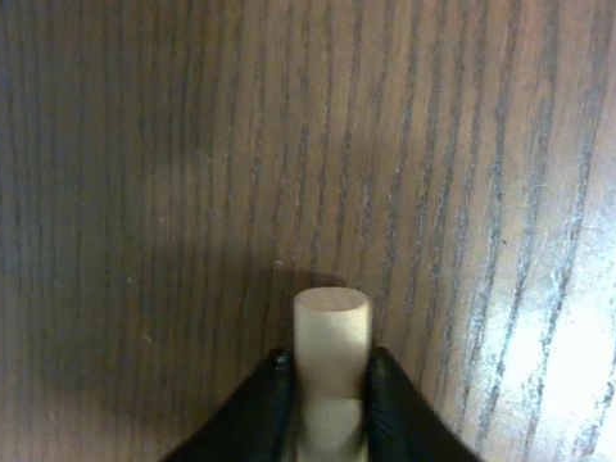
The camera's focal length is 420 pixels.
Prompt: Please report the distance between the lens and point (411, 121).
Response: 0.09 m

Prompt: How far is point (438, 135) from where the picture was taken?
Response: 0.09 m

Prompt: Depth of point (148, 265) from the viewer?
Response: 0.10 m

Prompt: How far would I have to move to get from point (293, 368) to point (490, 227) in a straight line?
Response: 0.05 m

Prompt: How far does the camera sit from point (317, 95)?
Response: 0.09 m

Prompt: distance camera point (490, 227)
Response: 0.09 m

